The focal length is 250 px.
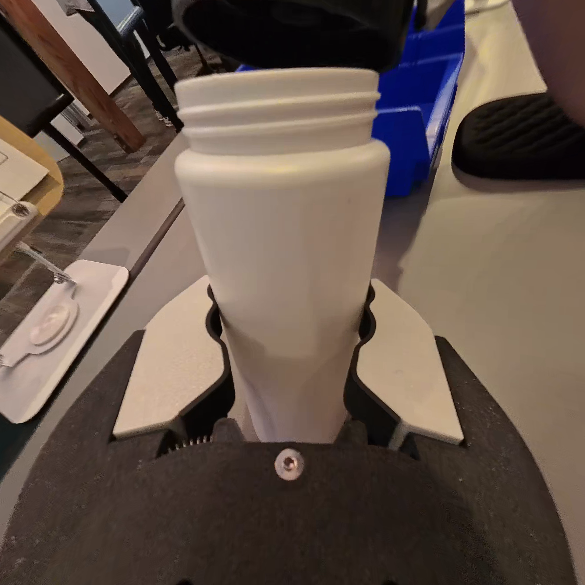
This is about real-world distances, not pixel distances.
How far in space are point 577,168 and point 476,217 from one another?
9.3cm

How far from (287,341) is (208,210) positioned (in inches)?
2.01

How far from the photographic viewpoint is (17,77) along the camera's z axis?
23.09 inches

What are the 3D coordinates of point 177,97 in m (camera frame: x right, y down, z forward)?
(-0.028, -0.048, 0.061)

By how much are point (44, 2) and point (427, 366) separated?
5.412 metres

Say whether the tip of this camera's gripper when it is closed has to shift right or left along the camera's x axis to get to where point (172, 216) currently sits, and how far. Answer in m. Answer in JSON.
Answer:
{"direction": "left", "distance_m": 0.204}

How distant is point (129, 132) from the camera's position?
7.977 ft

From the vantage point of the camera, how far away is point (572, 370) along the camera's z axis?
0.171 m

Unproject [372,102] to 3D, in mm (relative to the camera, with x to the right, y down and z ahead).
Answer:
(21, -50, 64)

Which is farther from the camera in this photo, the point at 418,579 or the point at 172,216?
the point at 172,216

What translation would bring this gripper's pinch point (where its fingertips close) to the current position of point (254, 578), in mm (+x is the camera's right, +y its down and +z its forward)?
(-5, 51, -108)

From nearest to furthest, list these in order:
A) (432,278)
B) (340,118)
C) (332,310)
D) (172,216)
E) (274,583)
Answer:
1. (274,583)
2. (340,118)
3. (332,310)
4. (432,278)
5. (172,216)

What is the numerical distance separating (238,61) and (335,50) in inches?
1.27

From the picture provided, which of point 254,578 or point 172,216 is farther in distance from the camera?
point 172,216

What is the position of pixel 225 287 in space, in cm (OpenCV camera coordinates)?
(-2.3, -0.2, 8.5)

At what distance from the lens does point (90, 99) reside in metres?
2.134

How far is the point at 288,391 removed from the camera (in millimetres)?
108

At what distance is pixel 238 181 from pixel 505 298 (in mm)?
244

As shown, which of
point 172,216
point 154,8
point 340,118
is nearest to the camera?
point 340,118

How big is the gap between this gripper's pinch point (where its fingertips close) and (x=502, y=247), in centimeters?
21.6

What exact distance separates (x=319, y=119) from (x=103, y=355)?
0.373 metres

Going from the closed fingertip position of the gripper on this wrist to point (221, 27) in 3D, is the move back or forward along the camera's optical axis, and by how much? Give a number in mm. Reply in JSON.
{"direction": "back", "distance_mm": 71}

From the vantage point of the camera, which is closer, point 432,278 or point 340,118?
point 340,118

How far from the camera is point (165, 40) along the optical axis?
2270 millimetres

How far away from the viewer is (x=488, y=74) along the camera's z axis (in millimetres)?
353

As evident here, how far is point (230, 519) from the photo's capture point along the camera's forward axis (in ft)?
0.139

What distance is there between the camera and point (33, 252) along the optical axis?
0.303m
